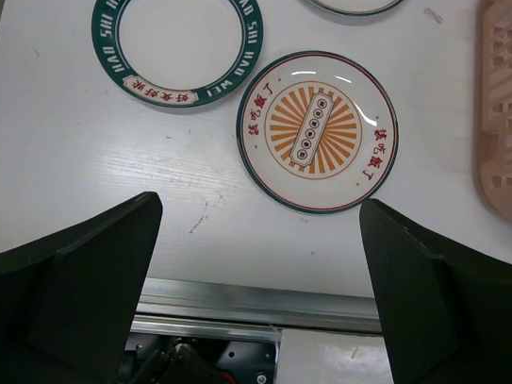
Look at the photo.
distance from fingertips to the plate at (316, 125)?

32.2 cm.

